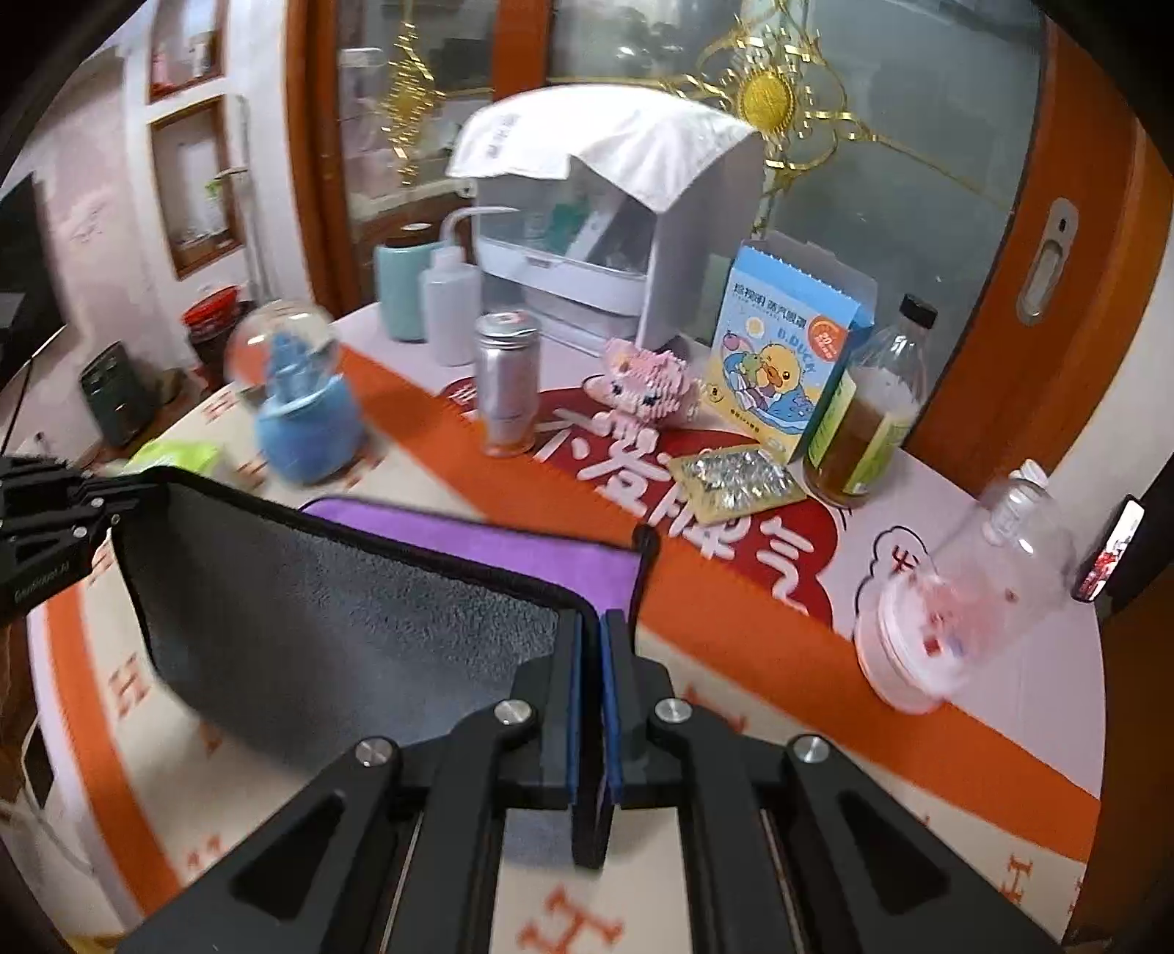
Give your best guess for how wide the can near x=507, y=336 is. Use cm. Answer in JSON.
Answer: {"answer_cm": 4.9}
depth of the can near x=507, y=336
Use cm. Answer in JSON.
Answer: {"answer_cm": 30.2}
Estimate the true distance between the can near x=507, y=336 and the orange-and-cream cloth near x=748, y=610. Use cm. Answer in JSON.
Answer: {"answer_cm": 25.9}
